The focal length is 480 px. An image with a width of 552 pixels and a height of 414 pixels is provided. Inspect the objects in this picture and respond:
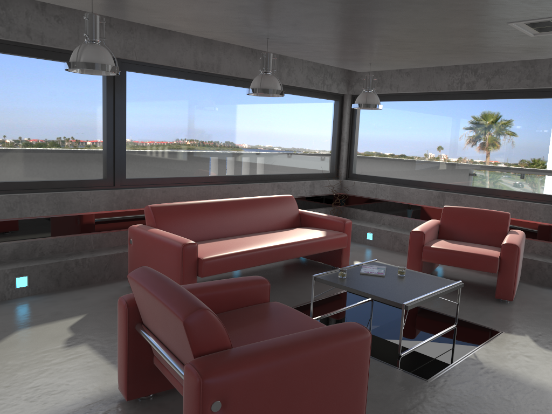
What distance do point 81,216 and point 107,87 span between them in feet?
4.87

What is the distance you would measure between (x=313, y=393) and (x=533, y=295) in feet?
13.8

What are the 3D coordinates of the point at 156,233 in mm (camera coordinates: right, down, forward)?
(-1177, 258, 4711)

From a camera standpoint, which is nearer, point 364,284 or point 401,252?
point 364,284

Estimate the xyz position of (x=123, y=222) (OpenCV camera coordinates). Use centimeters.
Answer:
(-181, 18, 566)

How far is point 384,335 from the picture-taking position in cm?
418

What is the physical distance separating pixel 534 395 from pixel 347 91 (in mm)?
6045

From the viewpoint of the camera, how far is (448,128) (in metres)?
7.27

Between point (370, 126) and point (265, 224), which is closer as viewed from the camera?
point (265, 224)

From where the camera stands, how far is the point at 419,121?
761 cm

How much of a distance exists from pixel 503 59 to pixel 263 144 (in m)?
3.43

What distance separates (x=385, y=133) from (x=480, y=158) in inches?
65.6

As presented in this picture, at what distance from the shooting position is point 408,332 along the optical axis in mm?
4259

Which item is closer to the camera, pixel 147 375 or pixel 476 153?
pixel 147 375

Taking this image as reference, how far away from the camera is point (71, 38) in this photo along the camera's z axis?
4.96 m

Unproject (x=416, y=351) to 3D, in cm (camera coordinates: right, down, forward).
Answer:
(114, 117, 388)

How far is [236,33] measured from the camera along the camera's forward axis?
4658mm

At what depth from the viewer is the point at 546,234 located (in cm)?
624

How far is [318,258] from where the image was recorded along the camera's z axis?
6.38 meters

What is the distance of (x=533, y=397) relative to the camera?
326cm

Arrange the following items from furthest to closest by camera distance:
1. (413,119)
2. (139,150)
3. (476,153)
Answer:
1. (413,119)
2. (476,153)
3. (139,150)

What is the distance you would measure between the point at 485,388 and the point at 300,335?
5.68ft

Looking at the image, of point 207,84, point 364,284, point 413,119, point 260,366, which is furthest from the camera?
point 413,119
